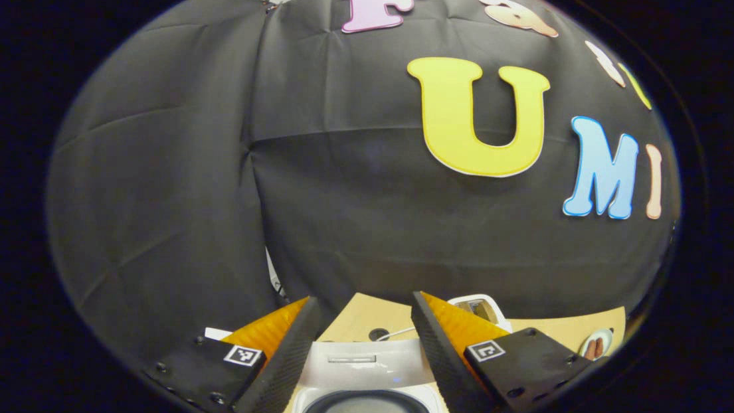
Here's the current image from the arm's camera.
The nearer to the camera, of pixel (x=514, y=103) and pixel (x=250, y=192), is pixel (x=514, y=103).
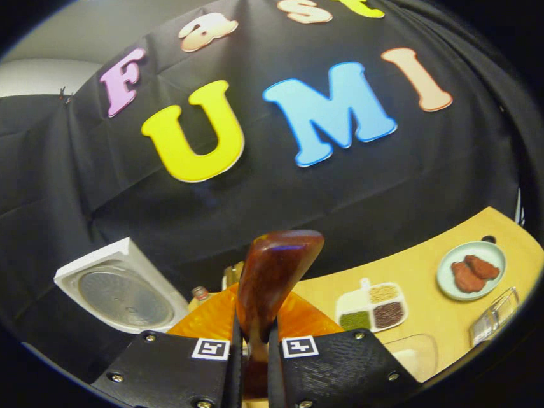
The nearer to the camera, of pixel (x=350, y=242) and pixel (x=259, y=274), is pixel (x=259, y=274).
